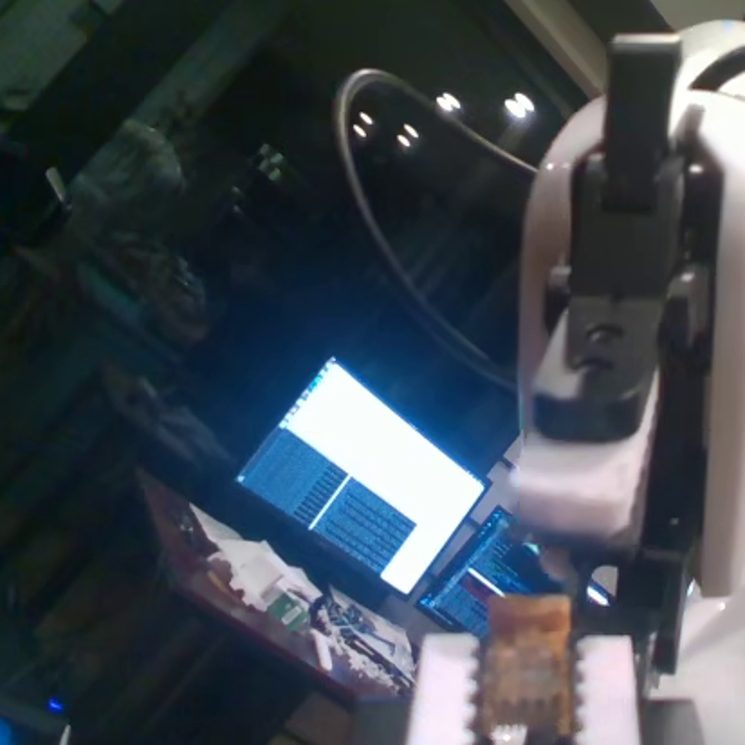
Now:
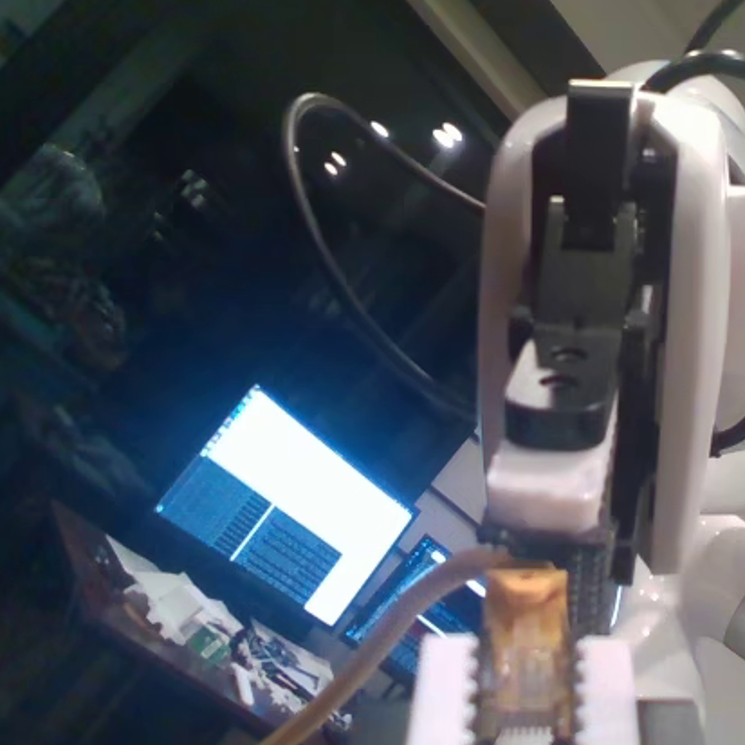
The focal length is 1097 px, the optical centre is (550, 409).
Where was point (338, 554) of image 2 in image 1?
[412, 524]
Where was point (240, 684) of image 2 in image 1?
[320, 650]
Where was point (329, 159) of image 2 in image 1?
[401, 131]
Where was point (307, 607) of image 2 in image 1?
[383, 575]
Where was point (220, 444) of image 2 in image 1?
[298, 416]
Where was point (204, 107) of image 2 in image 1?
[280, 81]
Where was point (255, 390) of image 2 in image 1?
[331, 363]
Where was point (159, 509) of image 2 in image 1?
[241, 479]
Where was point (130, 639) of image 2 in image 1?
[214, 605]
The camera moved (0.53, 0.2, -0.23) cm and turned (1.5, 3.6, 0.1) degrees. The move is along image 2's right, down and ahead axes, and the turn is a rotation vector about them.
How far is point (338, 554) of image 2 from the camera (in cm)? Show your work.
In image 1: (412, 524)
Lens distortion: small
With the camera's turn undone = (412, 524) rotated by (-1.5, -3.6, -0.1) degrees = (341, 555)
Disparity in x = 341 - 338 = 3 px, too small to triangulate
Estimated depth ≈ 215.2 cm
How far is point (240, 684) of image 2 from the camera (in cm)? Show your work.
In image 1: (320, 650)
Lens distortion: small
With the camera's turn undone = (320, 650) rotated by (-1.5, -3.6, -0.1) degrees = (246, 685)
Disparity in x = 246 - 240 = 6 px, too small to triangulate
Estimated depth ≈ 176.6 cm
